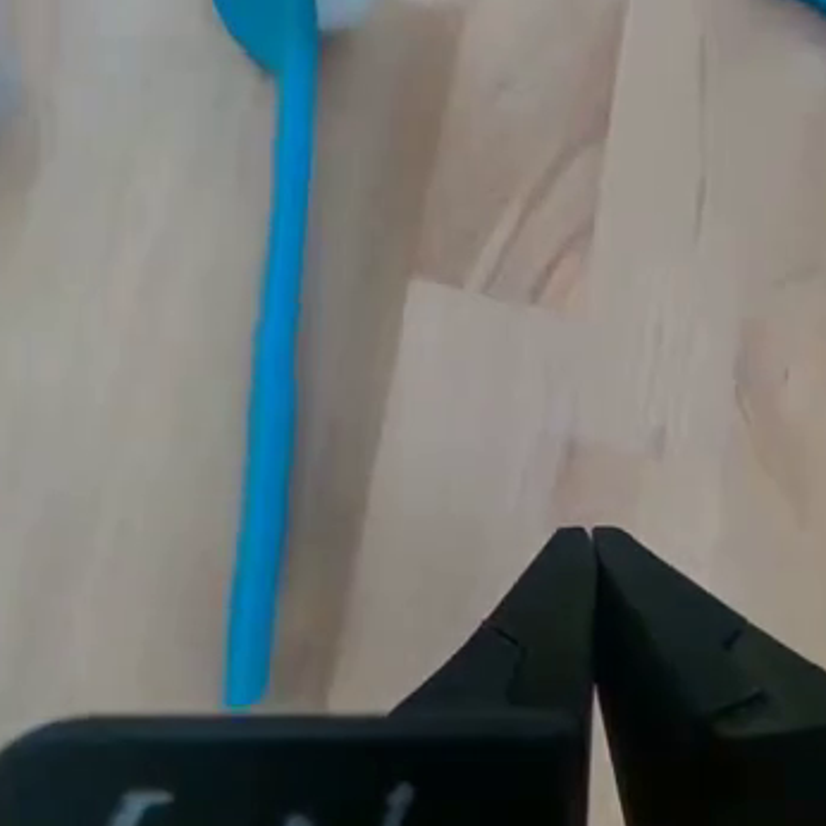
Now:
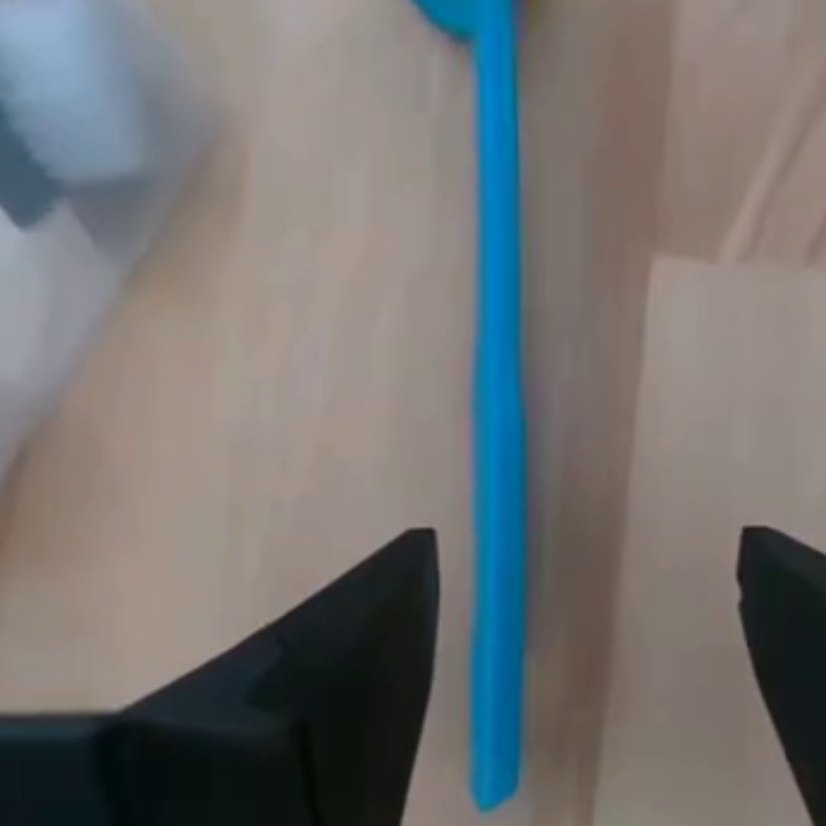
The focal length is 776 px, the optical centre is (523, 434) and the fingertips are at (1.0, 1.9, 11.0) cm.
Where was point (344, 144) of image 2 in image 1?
[148, 139]
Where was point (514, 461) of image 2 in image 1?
[280, 438]
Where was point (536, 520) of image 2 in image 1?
[295, 489]
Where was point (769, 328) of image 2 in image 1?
[495, 347]
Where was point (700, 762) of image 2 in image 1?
[414, 678]
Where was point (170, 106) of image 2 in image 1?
out of view
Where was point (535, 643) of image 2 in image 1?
[287, 586]
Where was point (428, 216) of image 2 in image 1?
[222, 217]
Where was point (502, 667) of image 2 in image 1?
[258, 601]
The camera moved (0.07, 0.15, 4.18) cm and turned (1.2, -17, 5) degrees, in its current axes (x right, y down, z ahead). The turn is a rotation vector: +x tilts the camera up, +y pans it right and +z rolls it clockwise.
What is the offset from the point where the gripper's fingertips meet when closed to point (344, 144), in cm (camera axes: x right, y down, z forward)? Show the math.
Match in image 1: (148, 139)
Lens distortion: small
Corrected for the turn = (148, 139) rotated by (-1.2, 17, -5) degrees = (384, 205)
Parallax in y = 205 − 144 = 61 px
Pixels from centre = 205 − 434 = -229 px
Depth = (focal length × move down − pixels from centre × move ahead) ÷ parallax = (776 × 0.15 − (-229) × 4.18) ÷ 61 = (116.4 − (-957.22)) ÷ 61 = 1073.62 ÷ 61 = 17.6 cm
Right of the camera = (x − centre x) × depth ÷ focal length = (344 − 523) × 17.6 ÷ 776 = -4.1 cm
Down from the camera = (y − centre y) × depth ÷ focal length = (144 − 434) × 17.6 ÷ 776 = -6.6 cm
From the fingertips = (right, down, depth) − fingertips = (-4.1, -6.6, 17.6) − (1.0, 1.9, 11.0) = (-5.1, -8.5, 6.6) cm
Is that point where the fingertips would close? no
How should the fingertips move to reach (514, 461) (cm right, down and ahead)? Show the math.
Match in image 1: (280, 438)
Lens distortion: small
Corrected for the turn = (280, 438) rotated by (-1.2, 17, -5) degrees = (519, 464)
Parallax in x = 519 − 514 = 5 px, too small to triangulate
Depth by eye ≈ 15.2 cm
Right of the camera = (x − centre x) × depth ÷ focal length = (514 − 523) × 15.2 ÷ 776 = -0.2 cm
Down from the camera = (y − centre y) × depth ÷ focal length = (461 − 434) × 15.2 ÷ 776 = 0.5 cm
From the fingertips = (right, down, depth) − fingertips = (-0.2, 0.5, 15.2) − (1.0, 1.9, 11.0) = (-1.2, -1.4, 4.2) cm
Is that point where the fingertips would close? no
